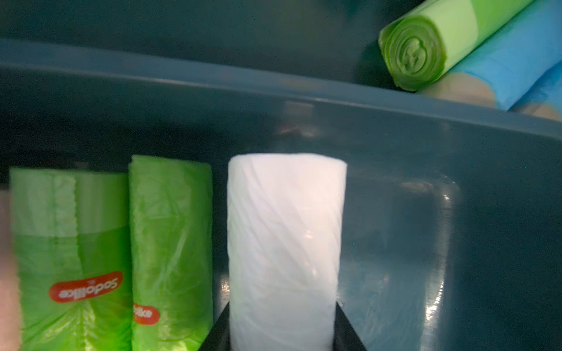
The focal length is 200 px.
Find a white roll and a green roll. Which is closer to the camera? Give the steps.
White roll: at (285, 190), depth ≈ 6.1 cm
Green roll: at (170, 184), depth ≈ 9.0 cm
Comparison: 6.1 < 9.0
Answer: white roll
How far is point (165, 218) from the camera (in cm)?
9.1
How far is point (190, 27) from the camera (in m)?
0.128
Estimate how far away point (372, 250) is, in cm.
16.3
